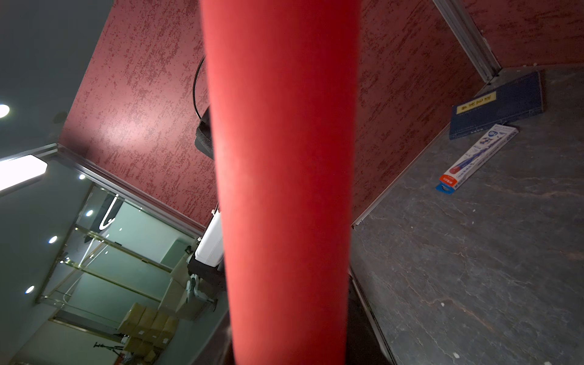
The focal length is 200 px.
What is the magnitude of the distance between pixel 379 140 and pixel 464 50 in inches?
13.66

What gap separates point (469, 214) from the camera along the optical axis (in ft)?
1.566

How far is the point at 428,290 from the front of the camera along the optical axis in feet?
1.519

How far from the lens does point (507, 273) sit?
37.7 cm

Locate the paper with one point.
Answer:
(285, 189)

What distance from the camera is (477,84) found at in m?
0.683

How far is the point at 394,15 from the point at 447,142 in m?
0.383

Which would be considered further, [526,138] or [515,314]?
[526,138]

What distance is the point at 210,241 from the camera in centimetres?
39.2

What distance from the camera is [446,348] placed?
388 mm

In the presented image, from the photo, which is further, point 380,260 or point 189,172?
point 189,172

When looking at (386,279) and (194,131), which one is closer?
(386,279)

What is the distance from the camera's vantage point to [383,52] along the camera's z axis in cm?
61.8

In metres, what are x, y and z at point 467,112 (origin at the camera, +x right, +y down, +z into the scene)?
(0.538, -0.187, 0.615)

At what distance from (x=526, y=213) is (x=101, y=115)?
3.502 ft

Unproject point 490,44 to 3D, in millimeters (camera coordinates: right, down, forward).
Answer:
(601, -372, 607)

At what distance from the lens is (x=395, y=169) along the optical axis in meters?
0.772

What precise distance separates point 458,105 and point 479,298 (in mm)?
534
